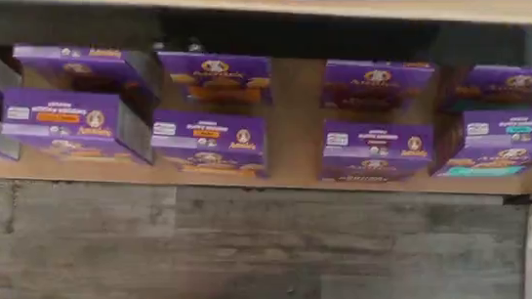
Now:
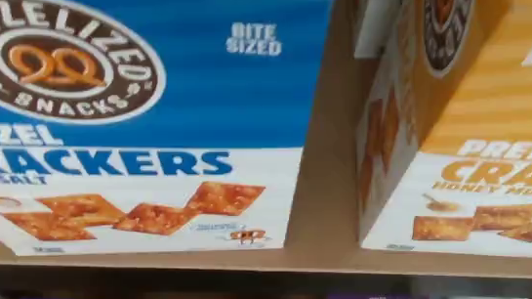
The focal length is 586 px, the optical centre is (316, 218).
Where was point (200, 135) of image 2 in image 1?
out of view
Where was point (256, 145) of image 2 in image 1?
out of view
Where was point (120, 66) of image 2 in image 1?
out of view
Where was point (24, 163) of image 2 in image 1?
out of view
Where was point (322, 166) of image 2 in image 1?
out of view
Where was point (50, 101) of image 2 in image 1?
out of view
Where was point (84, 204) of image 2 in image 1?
out of view
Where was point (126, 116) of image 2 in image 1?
out of view
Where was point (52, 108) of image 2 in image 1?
out of view
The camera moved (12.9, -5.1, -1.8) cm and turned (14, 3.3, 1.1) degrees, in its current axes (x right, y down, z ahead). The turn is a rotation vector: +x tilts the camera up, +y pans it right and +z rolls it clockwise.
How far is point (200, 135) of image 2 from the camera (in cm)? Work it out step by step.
In image 1: out of view, so can't triangulate
Depth ≈ 19.5 cm
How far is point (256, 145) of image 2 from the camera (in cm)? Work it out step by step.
In image 1: out of view, so can't triangulate
Depth ≈ 20.4 cm
